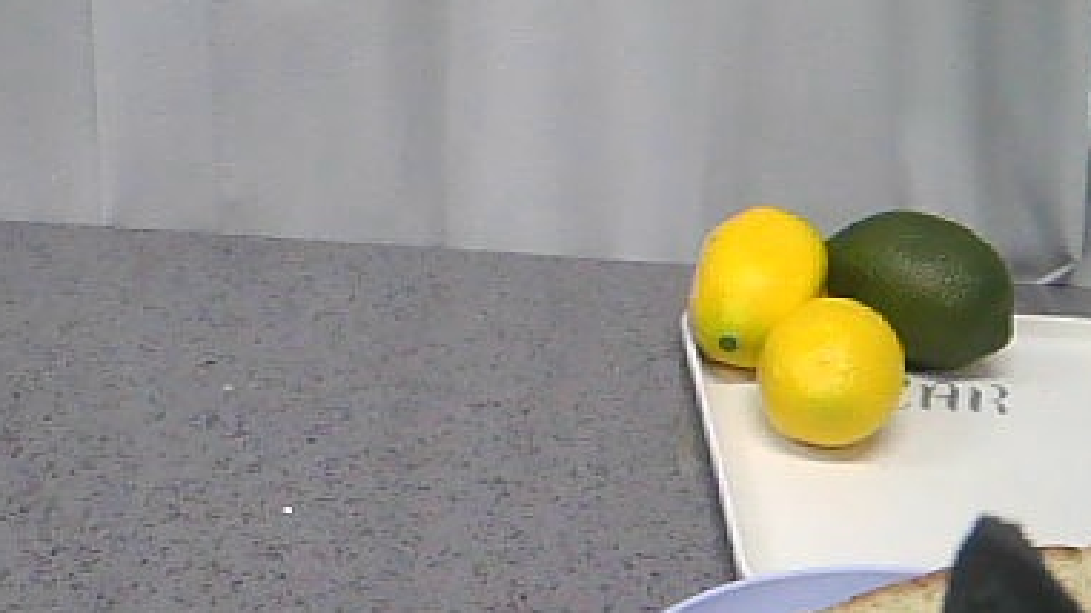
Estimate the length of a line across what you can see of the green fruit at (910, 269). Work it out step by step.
Real size ≈ 8.3 cm
Opposite edges: (859, 221), (995, 348)
Size in pixels = √((995 − 859)² + (348 − 221)²) = 186 px
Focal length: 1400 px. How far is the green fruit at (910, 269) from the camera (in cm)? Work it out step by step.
Distance = focal length × real size ÷ size in pixels = 1400 × 8.3 ÷ 186 = 62.5 cm
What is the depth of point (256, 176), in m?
0.75
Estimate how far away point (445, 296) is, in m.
0.71
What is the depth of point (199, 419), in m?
0.58
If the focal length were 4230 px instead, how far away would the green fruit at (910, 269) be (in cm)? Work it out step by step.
Distance = focal length × real size ÷ size in pixels = 4230 × 8.3 ÷ 186 = 188.8 cm
